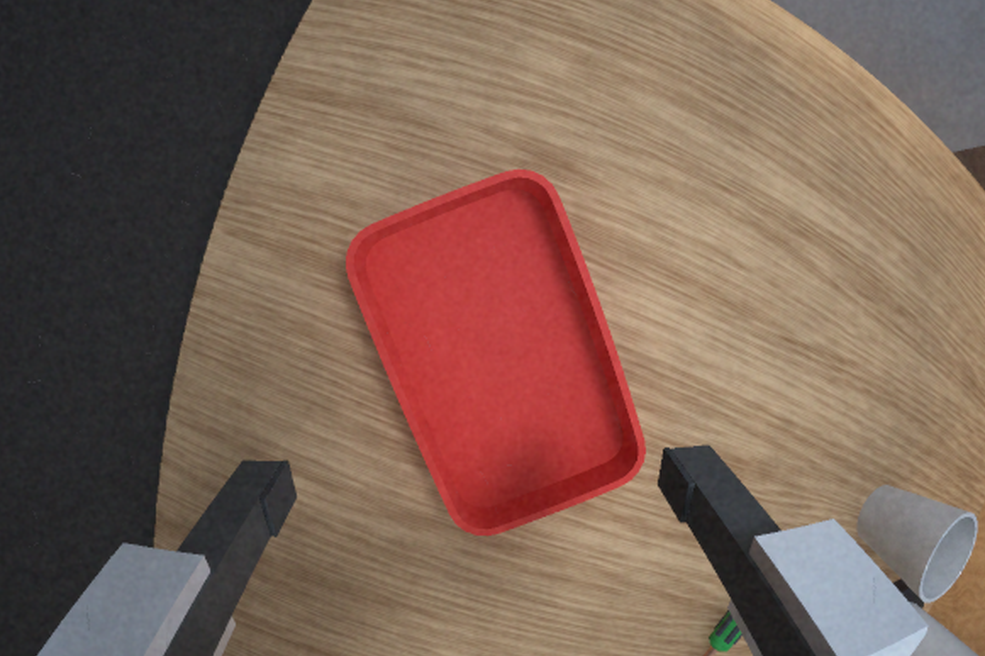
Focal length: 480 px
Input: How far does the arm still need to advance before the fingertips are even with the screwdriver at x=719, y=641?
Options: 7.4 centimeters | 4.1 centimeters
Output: 7.4 centimeters
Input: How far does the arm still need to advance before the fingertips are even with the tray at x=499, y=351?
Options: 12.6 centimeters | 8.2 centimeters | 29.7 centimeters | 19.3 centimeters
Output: 12.6 centimeters
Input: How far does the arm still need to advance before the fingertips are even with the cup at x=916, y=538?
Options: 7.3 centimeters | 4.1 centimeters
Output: 4.1 centimeters
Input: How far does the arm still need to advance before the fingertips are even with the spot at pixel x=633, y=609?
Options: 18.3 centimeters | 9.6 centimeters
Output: 9.6 centimeters
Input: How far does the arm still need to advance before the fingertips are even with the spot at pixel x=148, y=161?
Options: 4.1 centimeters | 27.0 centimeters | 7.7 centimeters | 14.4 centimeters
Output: 7.7 centimeters
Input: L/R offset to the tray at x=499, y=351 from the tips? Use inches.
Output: Right by 0.5 inches
